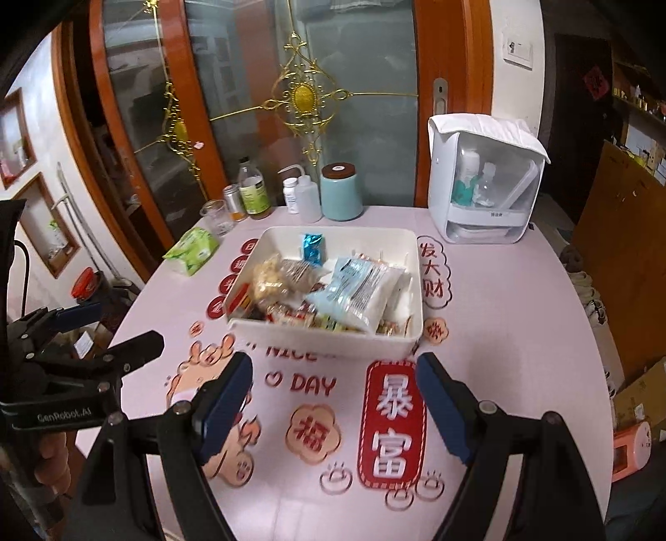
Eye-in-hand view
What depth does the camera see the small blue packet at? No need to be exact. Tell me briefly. The z-distance from the camera to the small blue packet is 509mm.
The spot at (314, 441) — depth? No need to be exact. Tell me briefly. From where the picture was taken, the spot at (314, 441) is about 310mm away.
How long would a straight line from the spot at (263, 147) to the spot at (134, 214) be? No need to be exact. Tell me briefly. Straight-line distance, the spot at (263, 147) to the spot at (134, 214): 971mm.
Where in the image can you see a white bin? (325, 339)
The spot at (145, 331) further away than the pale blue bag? Yes.
